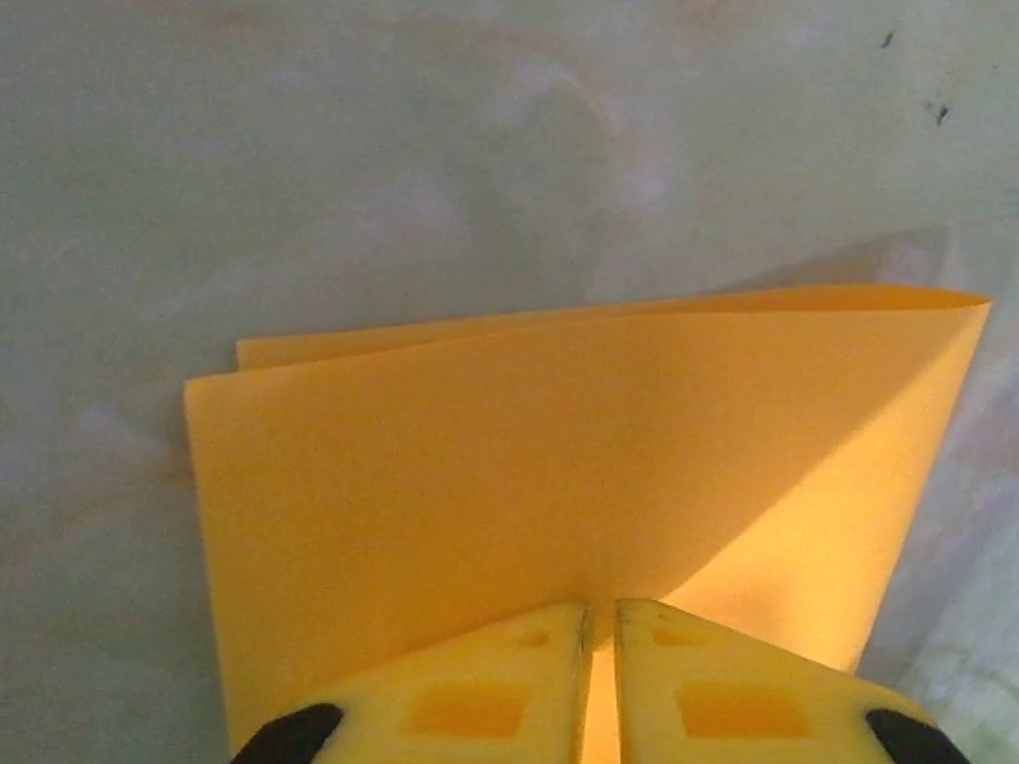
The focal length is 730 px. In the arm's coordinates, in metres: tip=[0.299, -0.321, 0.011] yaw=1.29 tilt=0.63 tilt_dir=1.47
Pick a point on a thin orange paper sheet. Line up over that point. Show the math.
Thin orange paper sheet: pixel (720, 454)
Where the gripper would land: (599, 587)
Error right in the picture ≈ 0.014 m
Error up in the picture ≈ 0.019 m
Picture right, in the arm's axes = (cos(yaw), sin(yaw)) = (cos(1.29), sin(1.29)) = (0.277, 0.961)
Picture up, in the arm's axes = (-sin(yaw), cos(yaw)) = (-0.961, 0.277)
Move = error right × picture right + error up × picture up = 0.014 × (0.277, 0.961) + 0.019 × (-0.961, 0.277) = (-0.014, 0.019) m
Goal = tip + move = (0.299, -0.321) + (-0.014, 0.019) = (0.285, -0.302) m
Distance to move = √((-0.014)² + 0.019²) = 0.024 m
Lined up to begin with (within 0.02 m)? 0.024 ≥ 0.02, so no
